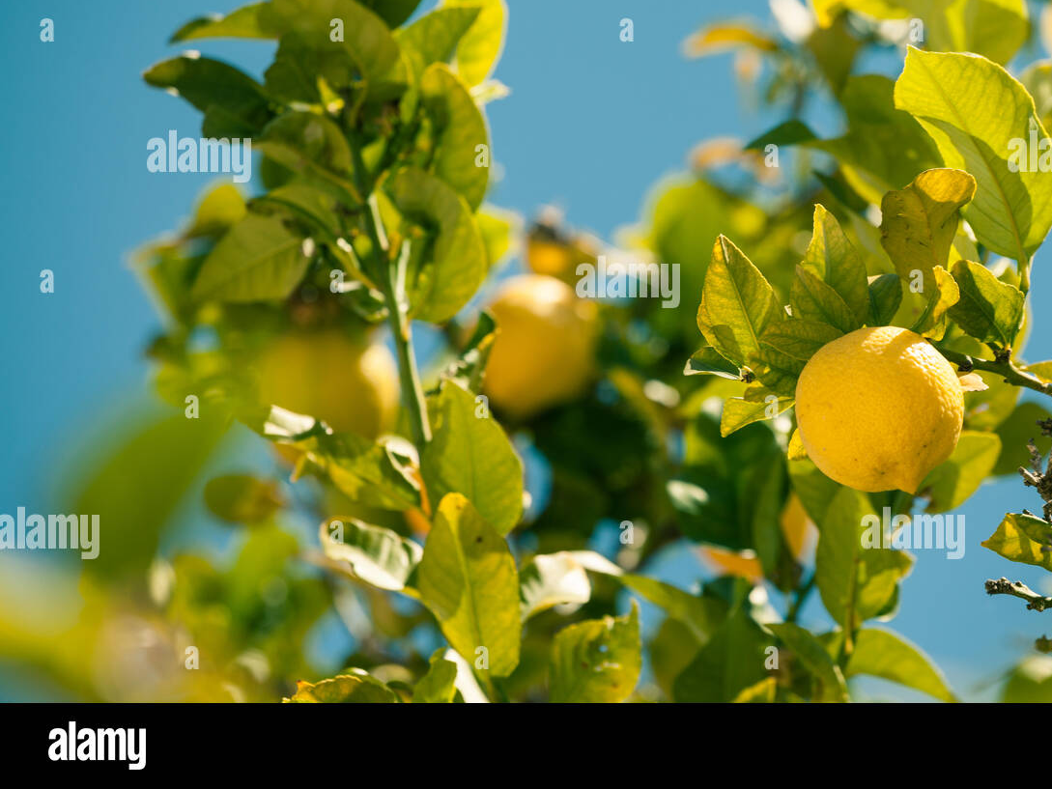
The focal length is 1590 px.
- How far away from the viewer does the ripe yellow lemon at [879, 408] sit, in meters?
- Close to 0.575 meters.
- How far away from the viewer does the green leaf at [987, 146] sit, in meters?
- Close to 0.636 meters.
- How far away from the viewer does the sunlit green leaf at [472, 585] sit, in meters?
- Close to 0.720 meters.
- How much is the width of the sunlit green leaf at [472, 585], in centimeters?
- About 4.4 centimeters across.
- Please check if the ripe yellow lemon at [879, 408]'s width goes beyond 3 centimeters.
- Yes.
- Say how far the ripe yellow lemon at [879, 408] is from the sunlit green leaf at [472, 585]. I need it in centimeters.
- The distance is about 23.4 centimeters.
